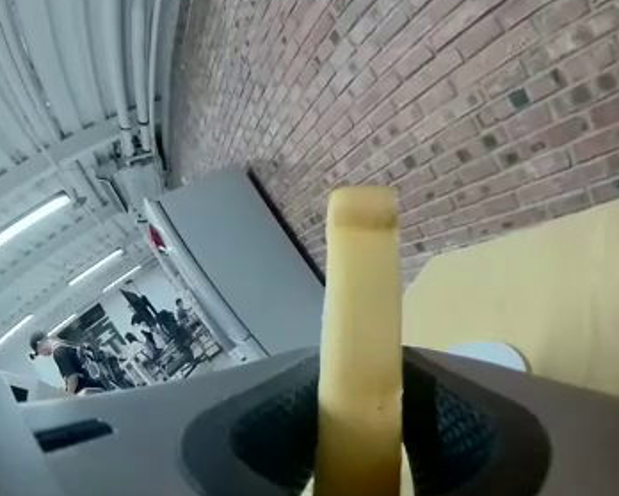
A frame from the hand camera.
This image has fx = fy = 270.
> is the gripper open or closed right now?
it's mostly closed, with its fingers pinched around a long yellow object.
> Give the depth of pixel (520, 50) relative to the camera. Measure in cm. Leave out the unit.
39.1
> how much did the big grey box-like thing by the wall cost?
i can't tell its price from a photo.
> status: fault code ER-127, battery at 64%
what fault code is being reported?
it's ER-127
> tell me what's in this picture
a gripper holds up a long pale yellow object near a brick wall, with a big grey box-like thing, a yellow surface and some people in a bright workspace behind.
